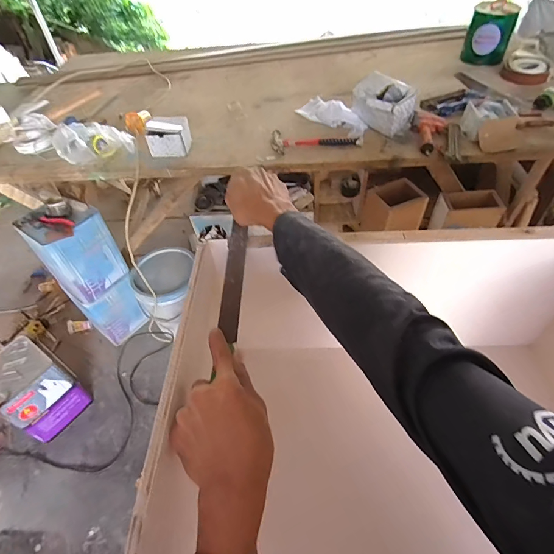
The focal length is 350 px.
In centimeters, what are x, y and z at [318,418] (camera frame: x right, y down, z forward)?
(7.7, 26.3, 65.7)

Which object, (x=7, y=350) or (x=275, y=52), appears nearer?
(x=7, y=350)

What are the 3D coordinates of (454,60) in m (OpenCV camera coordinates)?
(0.839, -1.024, 1.682)

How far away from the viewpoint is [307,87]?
1530 millimetres

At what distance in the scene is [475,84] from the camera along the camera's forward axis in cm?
149.0

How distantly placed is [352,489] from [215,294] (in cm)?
42.3

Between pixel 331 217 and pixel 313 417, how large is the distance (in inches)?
36.13

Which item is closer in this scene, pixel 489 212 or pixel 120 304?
pixel 489 212

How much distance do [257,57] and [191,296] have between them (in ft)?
5.555

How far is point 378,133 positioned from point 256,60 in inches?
32.12

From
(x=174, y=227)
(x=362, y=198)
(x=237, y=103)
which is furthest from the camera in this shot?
(x=174, y=227)

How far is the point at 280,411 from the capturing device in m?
0.672

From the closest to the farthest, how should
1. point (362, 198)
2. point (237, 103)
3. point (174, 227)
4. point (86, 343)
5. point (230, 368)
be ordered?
1. point (230, 368)
2. point (362, 198)
3. point (237, 103)
4. point (86, 343)
5. point (174, 227)

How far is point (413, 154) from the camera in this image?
1191mm

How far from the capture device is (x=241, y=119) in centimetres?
140.4

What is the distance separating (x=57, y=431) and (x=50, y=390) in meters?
0.188

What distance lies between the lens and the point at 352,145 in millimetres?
1247

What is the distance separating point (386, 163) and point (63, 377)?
4.730ft

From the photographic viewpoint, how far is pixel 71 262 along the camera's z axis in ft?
4.312

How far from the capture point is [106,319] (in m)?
1.574

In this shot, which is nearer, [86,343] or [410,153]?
[410,153]

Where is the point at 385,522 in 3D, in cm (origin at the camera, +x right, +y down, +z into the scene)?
(17.4, 39.5, 56.7)

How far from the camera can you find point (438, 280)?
0.570 metres
